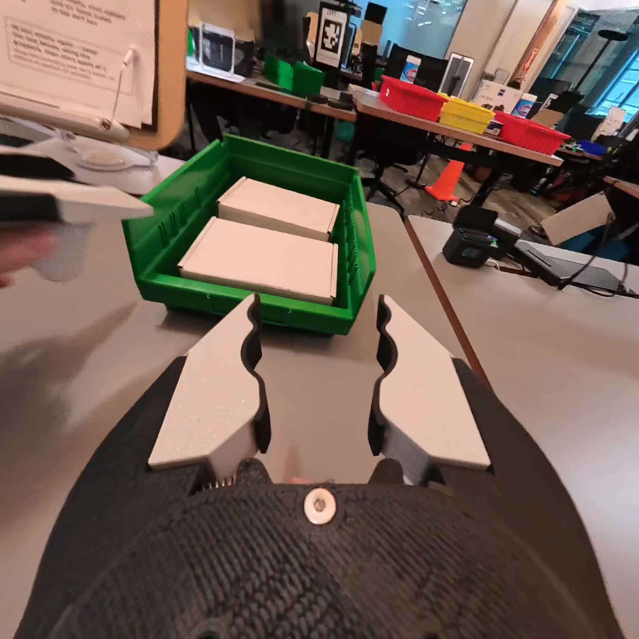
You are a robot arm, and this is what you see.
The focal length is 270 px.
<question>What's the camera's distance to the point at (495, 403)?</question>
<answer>7 cm</answer>
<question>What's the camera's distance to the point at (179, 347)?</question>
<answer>26 cm</answer>
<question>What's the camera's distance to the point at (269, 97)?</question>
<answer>129 cm</answer>
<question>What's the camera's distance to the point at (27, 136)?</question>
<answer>47 cm</answer>
